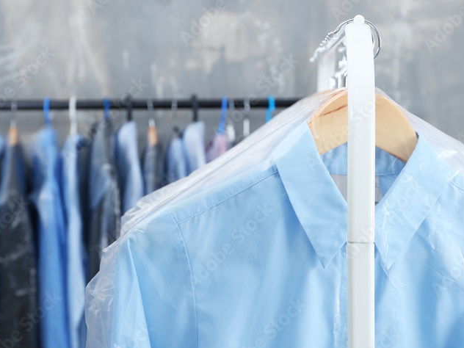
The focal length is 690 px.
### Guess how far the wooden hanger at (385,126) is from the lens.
0.898 m

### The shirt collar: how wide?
0.190 m

